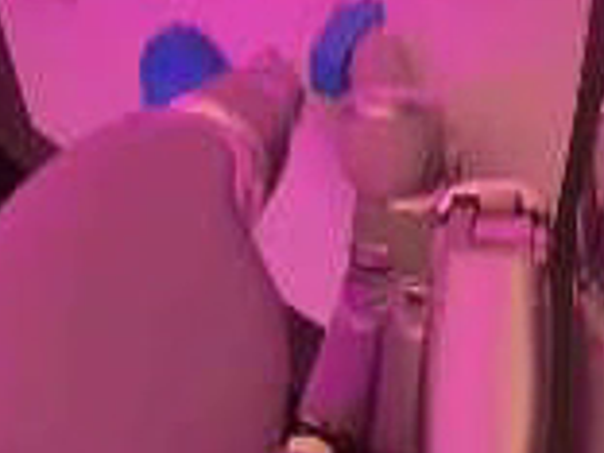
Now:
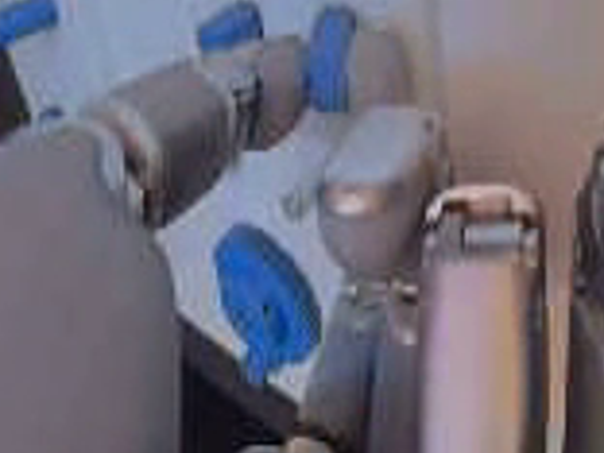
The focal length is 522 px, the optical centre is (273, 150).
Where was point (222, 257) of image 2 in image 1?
[147, 53]
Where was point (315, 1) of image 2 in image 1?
out of view
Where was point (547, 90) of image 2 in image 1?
out of view
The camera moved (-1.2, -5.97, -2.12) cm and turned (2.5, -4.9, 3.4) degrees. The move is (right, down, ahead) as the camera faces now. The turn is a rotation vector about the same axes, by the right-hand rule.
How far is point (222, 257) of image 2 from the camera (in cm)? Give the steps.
Match in image 1: (147, 53)
Lens distortion: too large to triangulate
Depth: about 23.9 cm
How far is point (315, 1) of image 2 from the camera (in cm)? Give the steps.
Match in image 1: out of view, so can't triangulate
Depth: about 14.3 cm
